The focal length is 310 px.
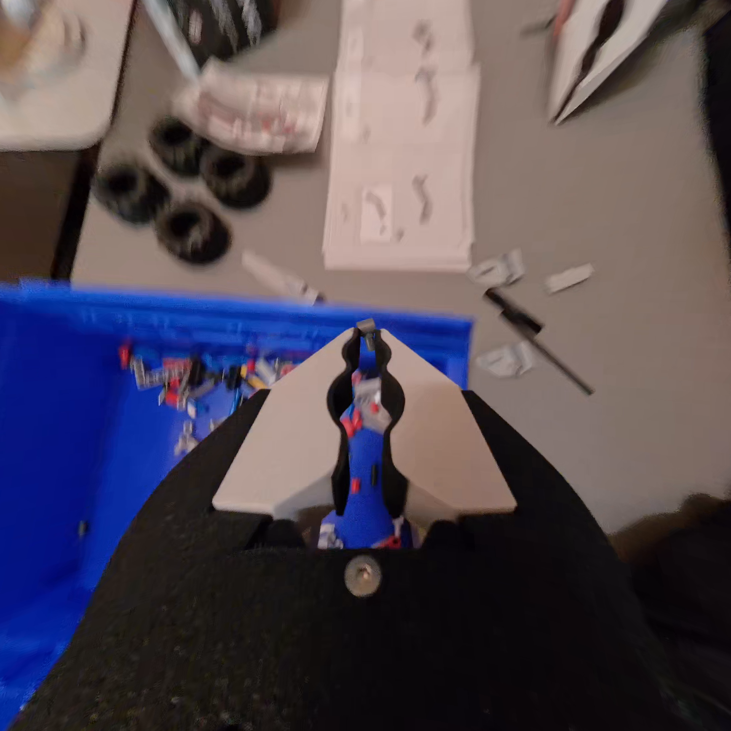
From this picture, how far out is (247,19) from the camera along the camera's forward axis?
29.4 cm

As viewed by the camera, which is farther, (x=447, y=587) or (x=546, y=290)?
(x=546, y=290)

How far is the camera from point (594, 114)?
29.1 cm

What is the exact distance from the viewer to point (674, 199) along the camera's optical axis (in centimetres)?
27.4

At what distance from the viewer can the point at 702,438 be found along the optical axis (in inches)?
9.40

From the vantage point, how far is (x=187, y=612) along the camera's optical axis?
0.046 meters

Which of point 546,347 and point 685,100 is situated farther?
point 685,100

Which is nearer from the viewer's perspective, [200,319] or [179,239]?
[200,319]

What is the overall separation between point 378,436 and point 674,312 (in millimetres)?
269

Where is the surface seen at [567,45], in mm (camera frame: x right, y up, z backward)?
(171, 271, -260)

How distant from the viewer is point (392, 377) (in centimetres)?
10.2

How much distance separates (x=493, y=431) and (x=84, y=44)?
533mm

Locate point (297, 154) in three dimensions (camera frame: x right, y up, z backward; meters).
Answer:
(-0.065, 0.202, -0.293)

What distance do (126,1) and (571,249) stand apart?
52.0 centimetres

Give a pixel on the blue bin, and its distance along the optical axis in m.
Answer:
(237, 310), 0.167 m

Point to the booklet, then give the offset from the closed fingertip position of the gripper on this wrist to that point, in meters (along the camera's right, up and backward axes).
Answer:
[399,158], offset (0.031, 0.176, -0.130)

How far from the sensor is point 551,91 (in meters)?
0.296

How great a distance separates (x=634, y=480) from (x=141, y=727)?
0.310 m

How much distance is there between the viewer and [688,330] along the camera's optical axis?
0.832ft
